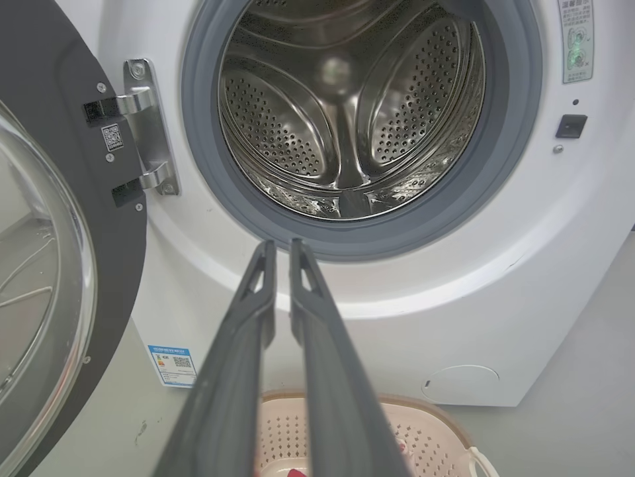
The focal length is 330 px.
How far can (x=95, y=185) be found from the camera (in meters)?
0.266

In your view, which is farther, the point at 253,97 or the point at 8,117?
the point at 253,97

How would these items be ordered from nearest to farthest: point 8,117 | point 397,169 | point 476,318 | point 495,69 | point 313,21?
1. point 8,117
2. point 495,69
3. point 476,318
4. point 313,21
5. point 397,169

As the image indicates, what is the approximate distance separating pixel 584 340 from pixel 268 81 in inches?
33.46

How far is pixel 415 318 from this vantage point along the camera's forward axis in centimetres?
44.8

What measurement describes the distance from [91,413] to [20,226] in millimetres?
503

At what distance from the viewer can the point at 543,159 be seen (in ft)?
1.123

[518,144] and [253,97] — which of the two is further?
[253,97]

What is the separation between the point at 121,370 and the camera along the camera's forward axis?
24.36 inches

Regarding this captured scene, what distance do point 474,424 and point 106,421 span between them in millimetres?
632

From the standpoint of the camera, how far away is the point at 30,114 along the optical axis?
0.678 ft

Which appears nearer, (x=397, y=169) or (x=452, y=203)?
(x=452, y=203)

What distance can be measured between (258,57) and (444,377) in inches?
25.86

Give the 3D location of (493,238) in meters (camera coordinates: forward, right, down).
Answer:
(0.398, 0.204, -0.001)

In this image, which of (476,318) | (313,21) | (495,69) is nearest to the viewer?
(495,69)

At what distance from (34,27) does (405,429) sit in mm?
571

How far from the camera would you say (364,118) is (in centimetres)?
70.1

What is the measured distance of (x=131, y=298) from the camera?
0.331 metres

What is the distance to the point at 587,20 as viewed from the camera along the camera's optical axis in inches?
10.72

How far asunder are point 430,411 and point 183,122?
1.499 feet

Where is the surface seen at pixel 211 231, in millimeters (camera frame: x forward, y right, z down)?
(402, -135, -9)

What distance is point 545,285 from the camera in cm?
41.1

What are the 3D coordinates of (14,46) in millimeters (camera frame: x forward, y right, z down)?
(188, -200, -128)
